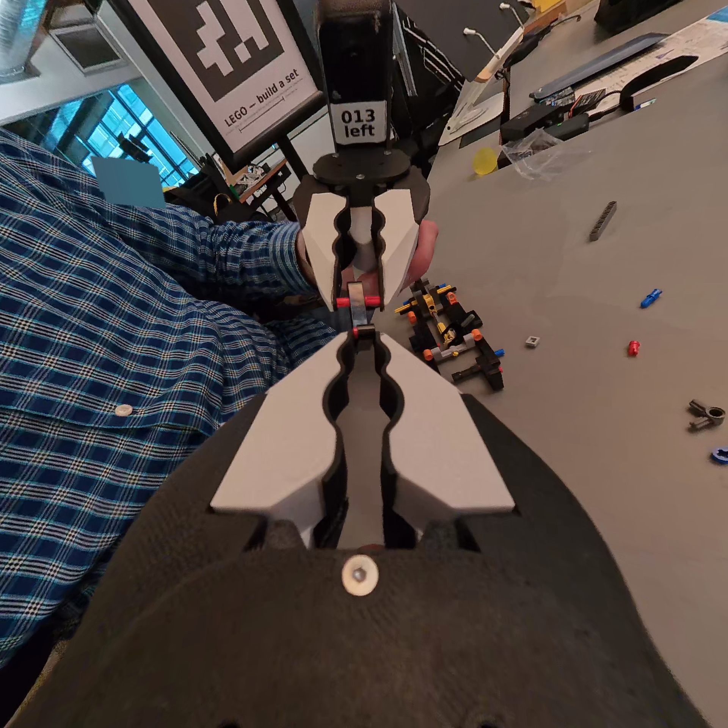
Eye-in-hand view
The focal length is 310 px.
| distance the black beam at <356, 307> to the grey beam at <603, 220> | 12 inches. |
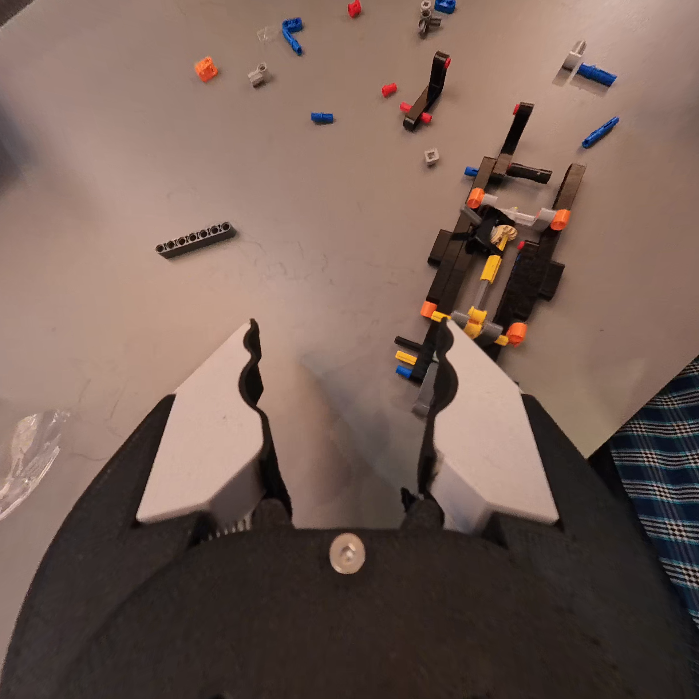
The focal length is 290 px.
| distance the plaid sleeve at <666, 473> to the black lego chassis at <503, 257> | 6 inches. |
